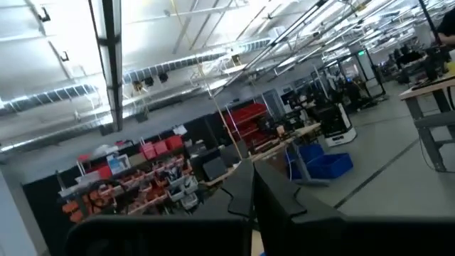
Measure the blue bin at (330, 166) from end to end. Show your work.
Physical size ~ 60.4 cm
Edges: (307, 168), (352, 165)
Apparent size = sqrt((352 - 307)**2 + (168 - 165)**2) = 45 px
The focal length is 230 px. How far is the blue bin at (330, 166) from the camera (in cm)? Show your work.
Depth = focal length * physical size / apparent size = 230 * 60.4 / 45 = 308.7 cm
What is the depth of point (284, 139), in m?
3.025
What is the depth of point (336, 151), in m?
4.048
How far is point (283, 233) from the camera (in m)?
0.063
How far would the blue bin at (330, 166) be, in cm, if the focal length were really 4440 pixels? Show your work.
Depth = focal length * physical size / apparent size = 4440 * 60.4 / 45 = 5959.5 cm
